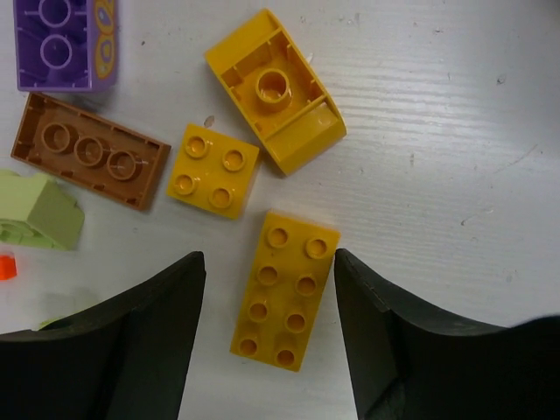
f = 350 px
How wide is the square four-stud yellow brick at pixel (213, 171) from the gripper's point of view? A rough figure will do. ~3 centimeters
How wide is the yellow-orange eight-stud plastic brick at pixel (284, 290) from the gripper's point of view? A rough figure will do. ~3 centimeters
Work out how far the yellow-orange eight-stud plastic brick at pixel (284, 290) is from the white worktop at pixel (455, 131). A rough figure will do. ~10 centimeters
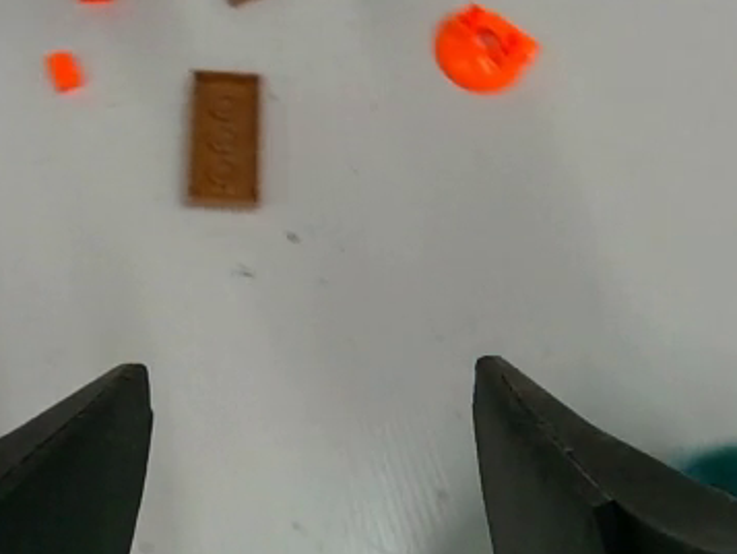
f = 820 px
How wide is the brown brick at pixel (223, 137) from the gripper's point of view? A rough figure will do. ~3 centimeters
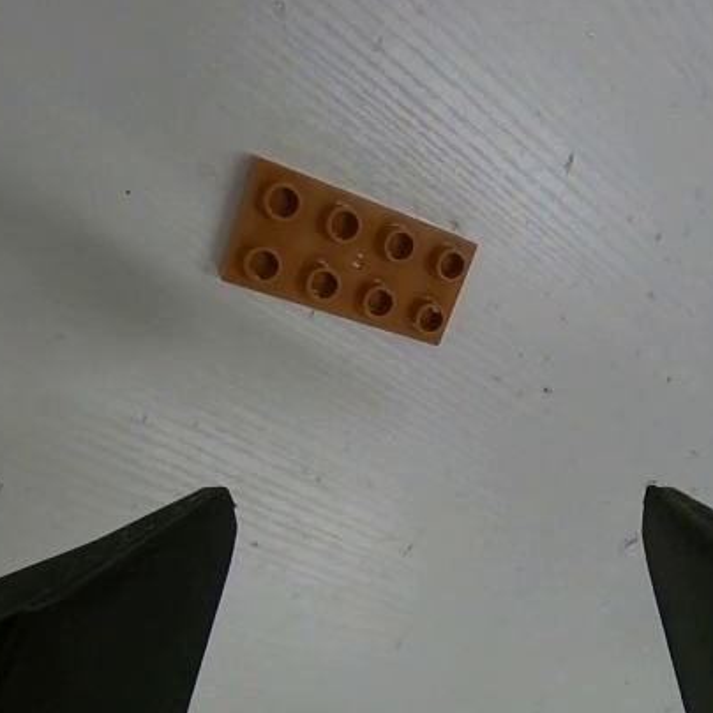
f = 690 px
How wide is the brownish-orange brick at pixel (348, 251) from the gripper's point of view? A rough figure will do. ~3 centimeters
